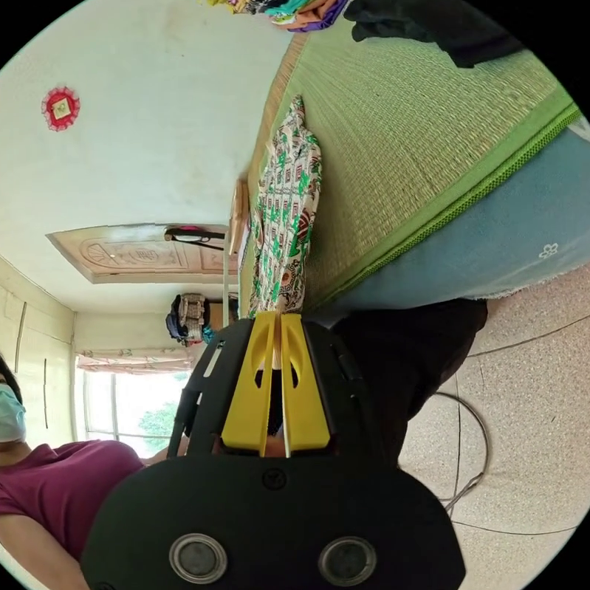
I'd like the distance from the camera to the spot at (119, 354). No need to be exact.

Maybe 251 cm.

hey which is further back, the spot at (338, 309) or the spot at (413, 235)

the spot at (338, 309)

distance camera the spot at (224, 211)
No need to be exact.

Roughly 146 cm from the viewpoint.

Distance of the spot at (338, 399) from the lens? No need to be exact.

It's 7 cm away.

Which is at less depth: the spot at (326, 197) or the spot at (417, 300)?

The closer one is the spot at (417, 300).

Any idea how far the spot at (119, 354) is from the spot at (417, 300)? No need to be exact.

Around 389 cm.

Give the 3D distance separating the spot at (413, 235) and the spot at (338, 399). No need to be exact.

Around 16 cm, point to point.

